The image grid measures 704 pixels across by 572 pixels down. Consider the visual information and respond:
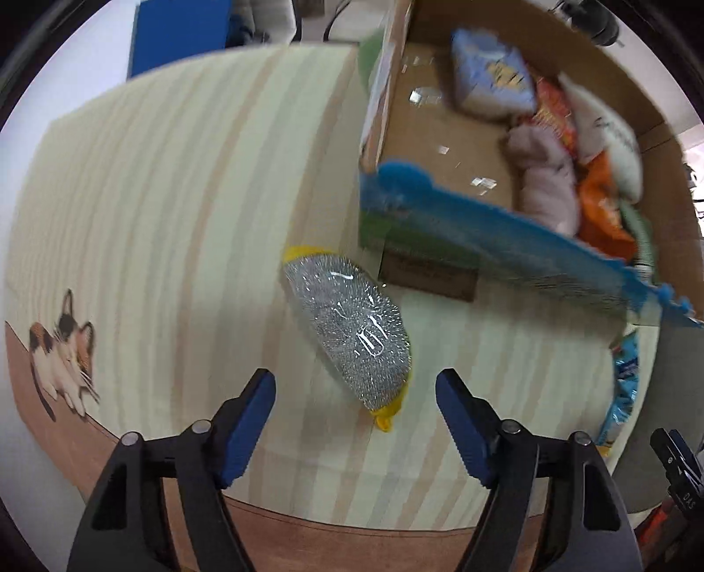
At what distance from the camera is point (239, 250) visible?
0.630 ft

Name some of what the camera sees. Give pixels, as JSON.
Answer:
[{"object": "striped tablecloth", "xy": [154, 211]}, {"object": "blue tissue pack", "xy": [493, 75]}, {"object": "pink cloth", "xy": [546, 176]}, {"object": "white pillow pack", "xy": [612, 141]}, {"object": "orange bag", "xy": [603, 207]}, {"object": "cardboard box", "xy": [445, 145]}]

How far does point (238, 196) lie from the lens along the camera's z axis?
0.635 ft

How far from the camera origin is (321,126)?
197 mm

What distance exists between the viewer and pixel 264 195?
194 millimetres

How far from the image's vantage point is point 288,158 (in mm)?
196

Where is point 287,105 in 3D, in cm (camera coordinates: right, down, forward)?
(-6.8, -17.9, 19.8)

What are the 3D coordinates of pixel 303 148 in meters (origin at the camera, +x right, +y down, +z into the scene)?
(-0.047, -0.123, 0.196)

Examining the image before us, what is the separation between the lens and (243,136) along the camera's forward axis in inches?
7.69

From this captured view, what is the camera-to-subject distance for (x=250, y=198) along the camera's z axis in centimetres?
19.4

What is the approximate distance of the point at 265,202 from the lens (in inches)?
7.63
